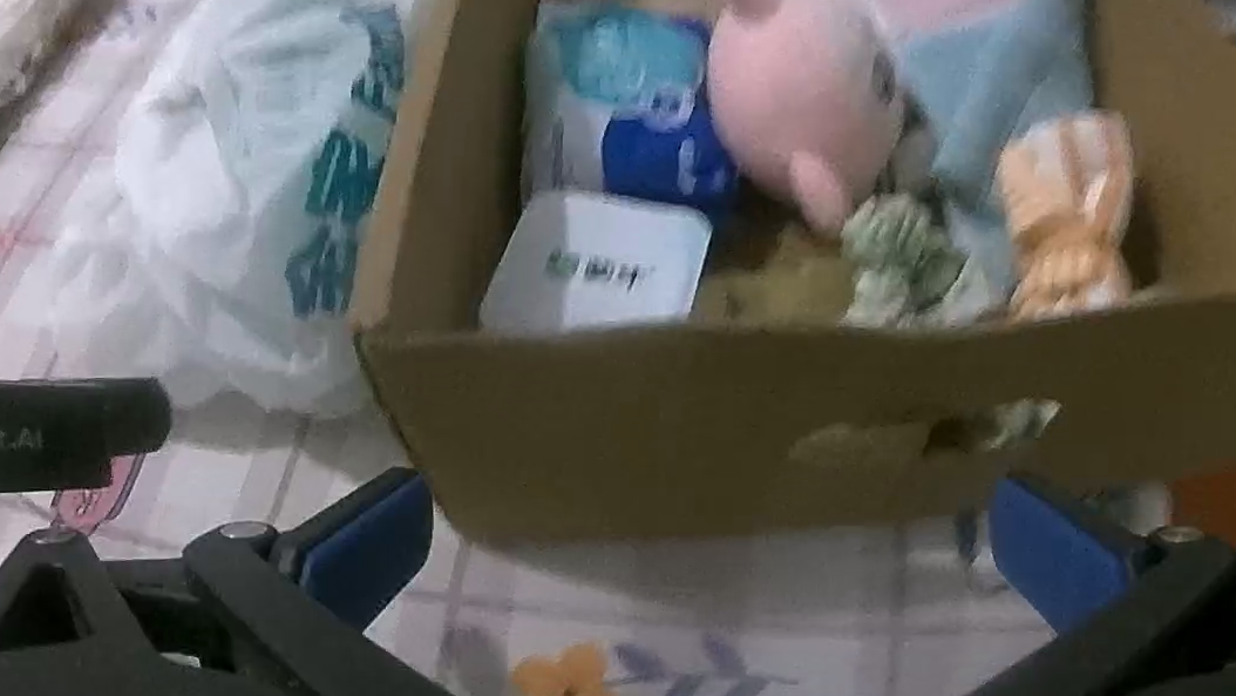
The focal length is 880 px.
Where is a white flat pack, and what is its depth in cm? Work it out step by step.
Location: (597, 263)
Edge pixels: (500, 262), (703, 262)
Size in the image = 703 - 500 = 203 px
Physical size ≈ 6.4 cm
Distance = focal length · physical size / size in the image = 880 · 6.4 / 203 = 27.7 cm
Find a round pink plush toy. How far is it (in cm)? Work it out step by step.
Location: (802, 87)
Edge pixels: (711, 107), (887, 46)
Size in the image = √((887 - 711)² + (107 - 46)²) = 186 px
Physical size ≈ 7.4 cm
Distance = focal length · physical size / size in the image = 880 · 7.4 / 186 = 35.0 cm
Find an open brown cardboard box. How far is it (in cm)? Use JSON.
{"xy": [861, 410], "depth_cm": 22.0}
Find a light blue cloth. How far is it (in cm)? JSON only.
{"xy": [1019, 52], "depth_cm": 34.6}
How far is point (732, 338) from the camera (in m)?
0.194
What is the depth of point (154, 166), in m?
0.249
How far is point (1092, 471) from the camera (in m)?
0.266
